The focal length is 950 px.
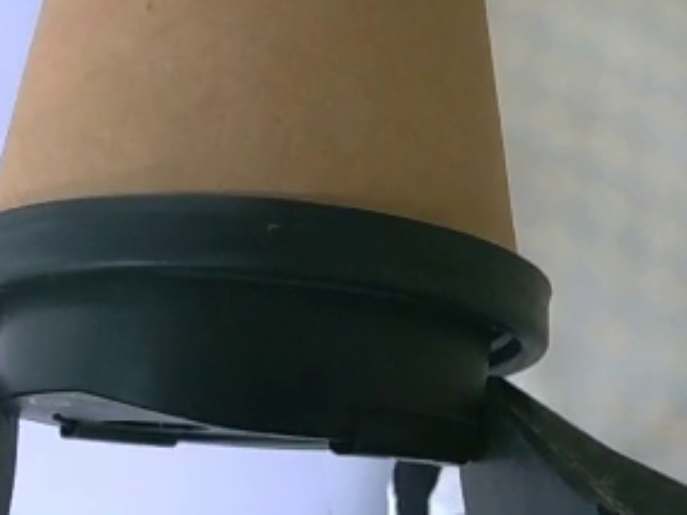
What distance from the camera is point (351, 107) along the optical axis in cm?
12.3

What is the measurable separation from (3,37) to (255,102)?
0.43 metres

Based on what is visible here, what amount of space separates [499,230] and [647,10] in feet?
1.16

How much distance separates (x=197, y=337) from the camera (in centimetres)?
10.9

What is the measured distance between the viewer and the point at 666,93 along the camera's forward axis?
1.512 ft

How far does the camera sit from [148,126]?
0.387ft

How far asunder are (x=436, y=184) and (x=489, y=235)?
0.042ft

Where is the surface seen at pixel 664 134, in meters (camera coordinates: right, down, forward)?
(0.153, -0.059, 0.470)

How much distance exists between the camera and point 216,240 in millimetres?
106

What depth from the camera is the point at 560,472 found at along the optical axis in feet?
0.33

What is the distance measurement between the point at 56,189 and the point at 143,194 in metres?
0.02

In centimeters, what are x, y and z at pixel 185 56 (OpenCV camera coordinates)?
(-2.0, -2.6, 12.2)

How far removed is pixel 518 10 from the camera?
49.8cm

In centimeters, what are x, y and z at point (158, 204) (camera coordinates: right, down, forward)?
(-2.1, -0.6, 10.8)

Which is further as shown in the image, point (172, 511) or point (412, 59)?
point (172, 511)

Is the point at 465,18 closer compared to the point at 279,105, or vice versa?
the point at 279,105

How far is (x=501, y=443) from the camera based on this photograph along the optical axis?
12.3 cm

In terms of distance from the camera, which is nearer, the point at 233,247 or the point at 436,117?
the point at 233,247

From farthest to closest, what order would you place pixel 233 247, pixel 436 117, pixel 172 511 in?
1. pixel 172 511
2. pixel 436 117
3. pixel 233 247

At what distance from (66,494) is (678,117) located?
406mm

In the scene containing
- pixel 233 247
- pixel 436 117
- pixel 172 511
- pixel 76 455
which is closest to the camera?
pixel 233 247

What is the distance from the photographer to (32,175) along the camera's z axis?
0.12 metres

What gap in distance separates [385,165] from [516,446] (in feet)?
0.12
